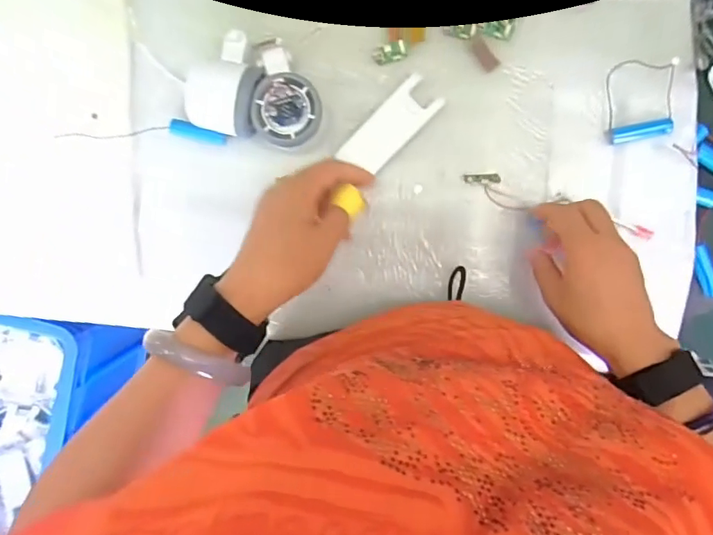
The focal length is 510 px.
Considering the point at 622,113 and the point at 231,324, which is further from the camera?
the point at 622,113

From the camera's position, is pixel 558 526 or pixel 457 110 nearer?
pixel 558 526

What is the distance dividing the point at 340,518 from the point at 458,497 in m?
0.047

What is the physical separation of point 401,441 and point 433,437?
0.014 meters

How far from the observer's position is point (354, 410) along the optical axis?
211 mm

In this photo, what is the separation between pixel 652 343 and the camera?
0.355 m

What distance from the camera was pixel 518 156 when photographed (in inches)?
17.91

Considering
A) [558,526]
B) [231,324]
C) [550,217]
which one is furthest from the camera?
[550,217]

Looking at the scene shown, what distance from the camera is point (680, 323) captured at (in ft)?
1.500

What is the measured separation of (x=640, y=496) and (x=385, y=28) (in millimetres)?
396

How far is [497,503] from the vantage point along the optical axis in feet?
0.639

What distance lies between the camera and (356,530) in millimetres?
168

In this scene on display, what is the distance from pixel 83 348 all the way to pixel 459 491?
530mm

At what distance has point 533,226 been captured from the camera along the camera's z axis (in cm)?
46.1

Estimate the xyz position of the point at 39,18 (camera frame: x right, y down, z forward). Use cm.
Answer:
(-28.7, -22.5, 45.9)

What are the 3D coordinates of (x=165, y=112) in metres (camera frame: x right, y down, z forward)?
(-0.174, -0.141, 0.462)

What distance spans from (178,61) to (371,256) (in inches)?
9.79

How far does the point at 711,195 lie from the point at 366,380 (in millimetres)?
409

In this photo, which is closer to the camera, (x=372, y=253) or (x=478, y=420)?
(x=478, y=420)

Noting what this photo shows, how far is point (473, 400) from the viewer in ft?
0.732

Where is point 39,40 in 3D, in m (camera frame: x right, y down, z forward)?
(-0.288, -0.207, 0.460)

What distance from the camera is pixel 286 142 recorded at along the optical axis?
41.6 centimetres

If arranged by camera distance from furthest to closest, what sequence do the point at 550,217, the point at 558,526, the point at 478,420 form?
the point at 550,217 > the point at 478,420 > the point at 558,526
